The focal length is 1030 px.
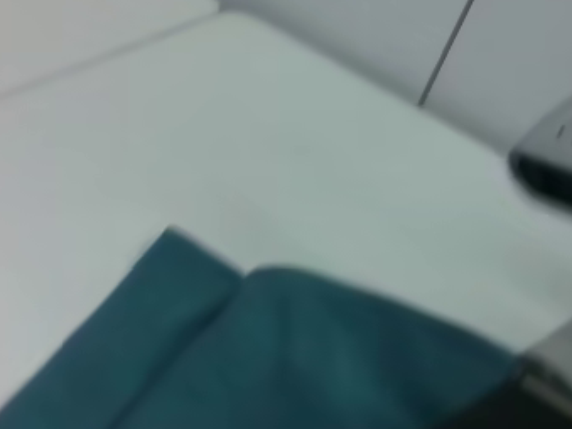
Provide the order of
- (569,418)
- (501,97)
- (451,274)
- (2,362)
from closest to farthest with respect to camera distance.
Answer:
(569,418) → (2,362) → (451,274) → (501,97)

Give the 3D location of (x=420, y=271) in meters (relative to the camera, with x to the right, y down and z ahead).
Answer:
(0.084, 0.035, 0.639)

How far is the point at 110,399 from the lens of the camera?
0.437m

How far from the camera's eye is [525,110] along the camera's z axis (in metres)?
0.820

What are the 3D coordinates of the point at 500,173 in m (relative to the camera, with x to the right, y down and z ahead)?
(0.164, -0.032, 0.793)

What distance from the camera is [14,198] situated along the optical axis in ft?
1.816

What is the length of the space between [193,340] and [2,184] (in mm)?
152

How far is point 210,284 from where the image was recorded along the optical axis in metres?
0.533

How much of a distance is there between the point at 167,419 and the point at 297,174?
283 millimetres

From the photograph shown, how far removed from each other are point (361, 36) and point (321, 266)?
31.3cm

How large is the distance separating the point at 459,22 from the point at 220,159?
264 mm

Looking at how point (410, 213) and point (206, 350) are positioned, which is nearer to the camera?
point (206, 350)

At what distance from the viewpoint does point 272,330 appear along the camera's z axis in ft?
1.628

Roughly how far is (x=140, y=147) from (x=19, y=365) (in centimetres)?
22.2

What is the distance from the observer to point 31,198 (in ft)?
1.834

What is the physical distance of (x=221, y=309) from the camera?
20.32 inches

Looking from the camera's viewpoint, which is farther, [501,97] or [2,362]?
[501,97]

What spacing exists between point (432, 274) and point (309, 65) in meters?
0.261

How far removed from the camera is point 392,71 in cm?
85.9

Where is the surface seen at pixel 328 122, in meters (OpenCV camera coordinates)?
(0.031, -0.068, 0.763)

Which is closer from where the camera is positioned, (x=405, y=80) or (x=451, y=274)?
(x=451, y=274)

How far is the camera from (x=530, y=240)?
722mm

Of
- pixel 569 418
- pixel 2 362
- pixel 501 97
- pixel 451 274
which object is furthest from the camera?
pixel 501 97
